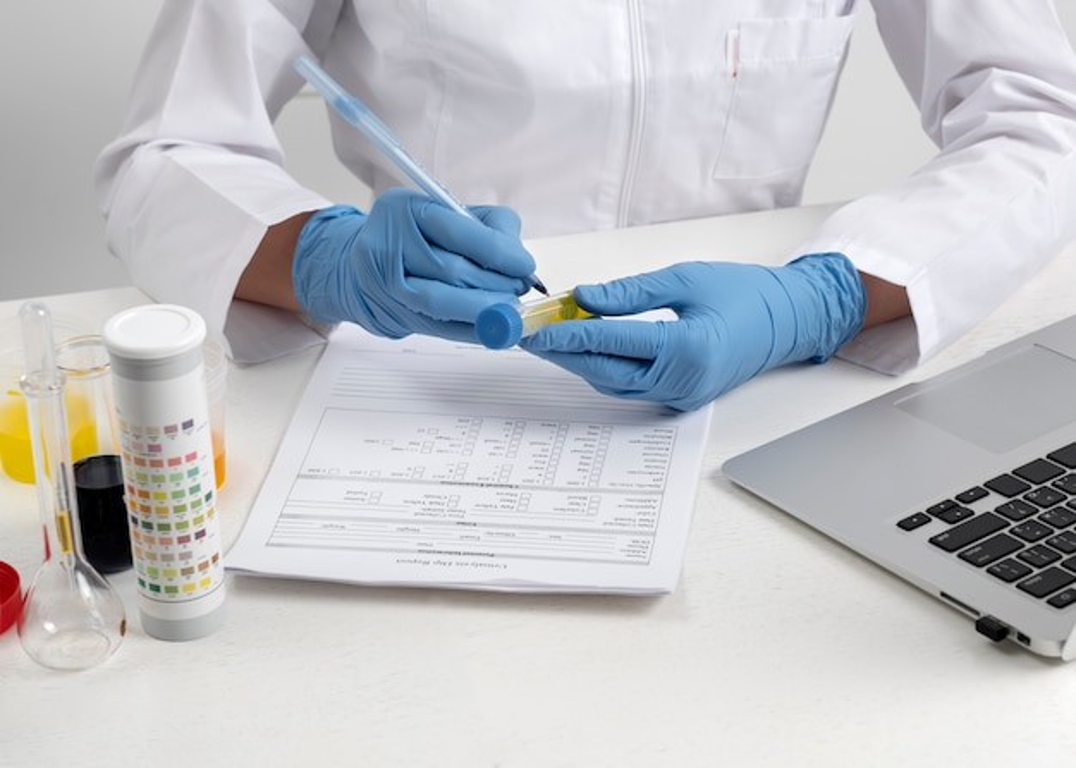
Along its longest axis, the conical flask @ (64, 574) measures 15 cm.
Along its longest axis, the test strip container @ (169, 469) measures 13 cm.
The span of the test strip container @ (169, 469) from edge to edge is 3 cm.
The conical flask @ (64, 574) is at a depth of 85 cm.
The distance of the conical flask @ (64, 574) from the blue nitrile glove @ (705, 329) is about 34 cm.
